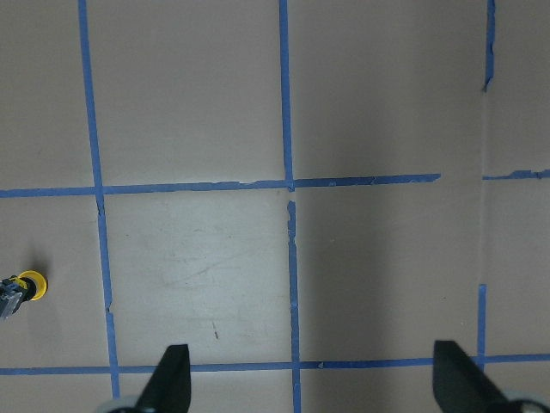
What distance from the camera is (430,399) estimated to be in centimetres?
52.7

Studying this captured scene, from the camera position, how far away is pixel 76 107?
1.599ft

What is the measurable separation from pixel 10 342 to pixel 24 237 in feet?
0.48

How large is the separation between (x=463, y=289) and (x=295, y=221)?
0.761 ft

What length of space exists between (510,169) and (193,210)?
0.40m

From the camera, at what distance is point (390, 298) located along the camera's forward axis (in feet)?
1.68

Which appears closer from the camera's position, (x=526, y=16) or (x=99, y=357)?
(x=526, y=16)

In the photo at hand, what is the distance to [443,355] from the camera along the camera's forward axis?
0.14 meters

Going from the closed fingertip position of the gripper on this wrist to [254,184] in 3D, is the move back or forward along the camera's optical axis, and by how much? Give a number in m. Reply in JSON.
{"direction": "forward", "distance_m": 0.335}

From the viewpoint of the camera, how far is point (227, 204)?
1.638ft

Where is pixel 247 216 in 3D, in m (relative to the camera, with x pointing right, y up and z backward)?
(-0.037, -0.010, -0.501)

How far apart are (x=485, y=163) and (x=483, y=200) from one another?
0.05m

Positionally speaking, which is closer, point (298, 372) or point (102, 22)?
point (102, 22)

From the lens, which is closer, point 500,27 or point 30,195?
point 500,27

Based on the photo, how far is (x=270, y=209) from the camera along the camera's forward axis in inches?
19.65

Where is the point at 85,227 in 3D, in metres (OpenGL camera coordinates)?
(-0.244, -0.025, -0.506)

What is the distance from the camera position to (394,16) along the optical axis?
468mm

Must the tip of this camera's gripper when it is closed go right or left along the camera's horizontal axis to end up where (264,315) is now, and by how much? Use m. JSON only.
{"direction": "left", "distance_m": 0.030}

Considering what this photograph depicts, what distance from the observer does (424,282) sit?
507 millimetres

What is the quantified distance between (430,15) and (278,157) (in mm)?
243

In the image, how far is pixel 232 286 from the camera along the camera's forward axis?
513mm

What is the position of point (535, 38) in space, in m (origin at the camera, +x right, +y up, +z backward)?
(0.305, 0.200, -0.468)

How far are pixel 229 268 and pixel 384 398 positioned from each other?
0.27 meters

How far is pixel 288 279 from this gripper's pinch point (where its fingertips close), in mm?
351

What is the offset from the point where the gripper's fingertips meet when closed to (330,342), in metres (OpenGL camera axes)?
(0.057, -0.118, -0.359)
